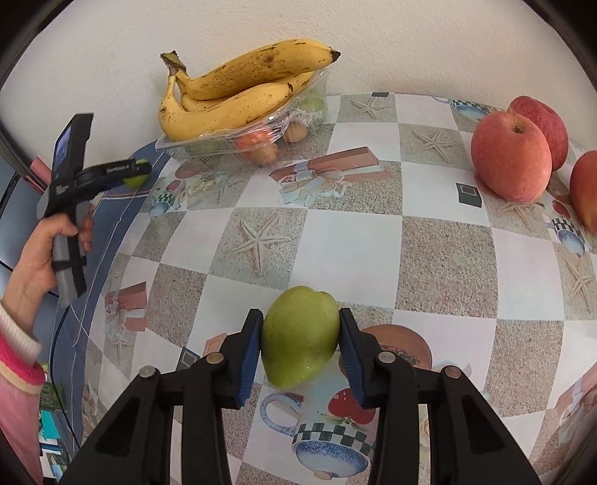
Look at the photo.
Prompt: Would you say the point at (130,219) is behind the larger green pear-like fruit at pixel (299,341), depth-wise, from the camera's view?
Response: Yes

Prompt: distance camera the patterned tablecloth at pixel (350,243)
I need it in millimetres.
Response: The depth is 146mm.

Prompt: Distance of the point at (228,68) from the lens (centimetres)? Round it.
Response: 16cm, roughly.

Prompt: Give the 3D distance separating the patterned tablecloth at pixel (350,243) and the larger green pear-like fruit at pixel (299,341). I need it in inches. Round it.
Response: I'd say 3in.

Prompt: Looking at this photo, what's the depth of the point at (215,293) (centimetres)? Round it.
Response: Roughly 16cm from the viewpoint.

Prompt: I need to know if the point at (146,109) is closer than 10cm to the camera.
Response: No

